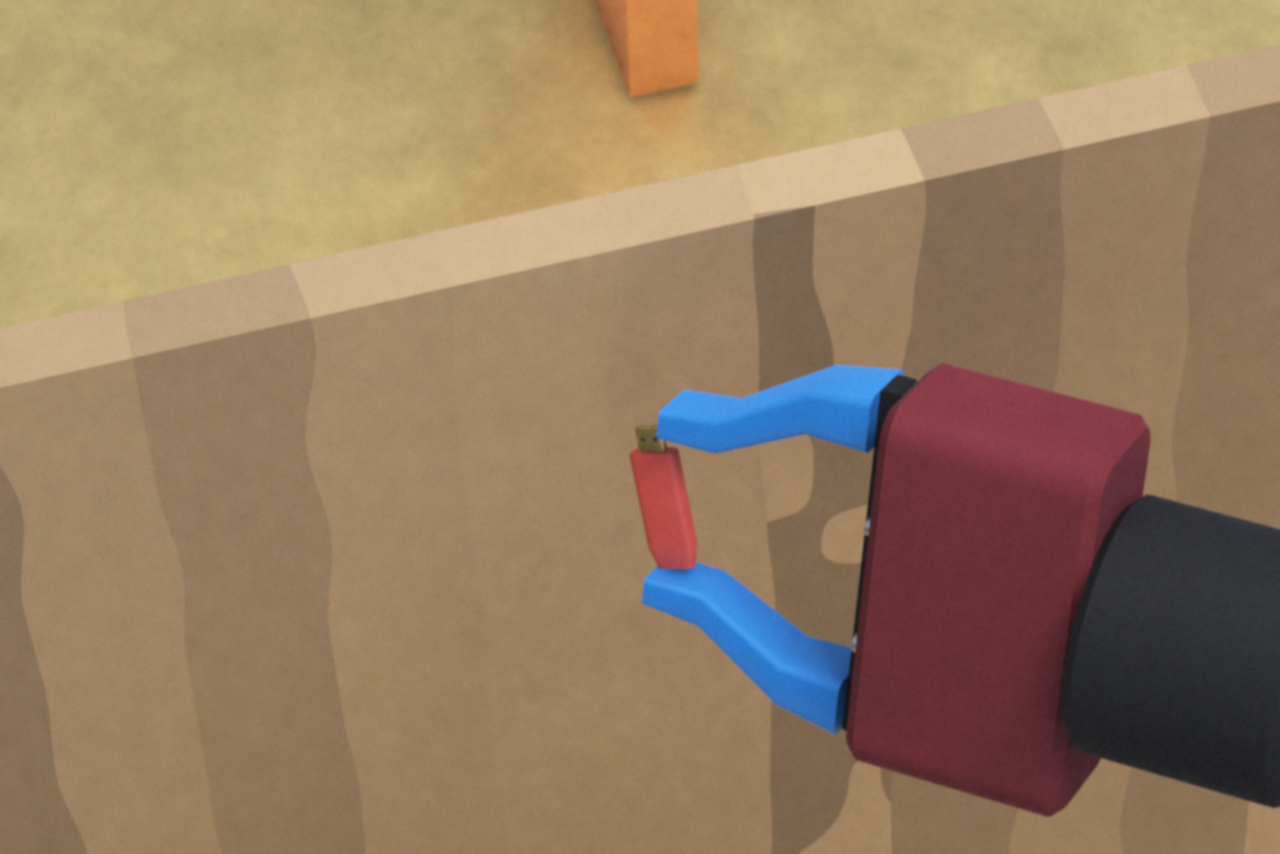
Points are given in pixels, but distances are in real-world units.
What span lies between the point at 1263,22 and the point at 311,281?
59.89 inches

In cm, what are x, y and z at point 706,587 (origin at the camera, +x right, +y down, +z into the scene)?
(1.8, 4.3, 116.9)

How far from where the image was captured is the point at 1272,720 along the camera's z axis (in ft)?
3.534

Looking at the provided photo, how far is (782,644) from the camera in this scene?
1.168m

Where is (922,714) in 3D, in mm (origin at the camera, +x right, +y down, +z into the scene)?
(73, 74, 1133)

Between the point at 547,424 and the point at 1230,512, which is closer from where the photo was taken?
the point at 547,424

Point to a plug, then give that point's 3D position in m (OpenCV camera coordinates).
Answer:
(663, 501), at (0.006, 0.020, 1.166)

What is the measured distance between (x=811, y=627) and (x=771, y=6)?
52.16 inches

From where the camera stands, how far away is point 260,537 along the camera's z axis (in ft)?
4.053

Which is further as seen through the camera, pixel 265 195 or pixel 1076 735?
pixel 265 195

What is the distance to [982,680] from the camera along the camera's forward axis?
1.122 m

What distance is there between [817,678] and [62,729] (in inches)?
9.77

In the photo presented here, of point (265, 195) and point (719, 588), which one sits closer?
point (719, 588)

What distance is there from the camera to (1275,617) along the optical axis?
42.48 inches

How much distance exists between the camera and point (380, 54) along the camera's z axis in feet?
8.574

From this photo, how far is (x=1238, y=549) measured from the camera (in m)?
1.094

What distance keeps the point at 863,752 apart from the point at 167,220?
144.4 centimetres

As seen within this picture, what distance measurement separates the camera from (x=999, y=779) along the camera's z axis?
3.710 feet
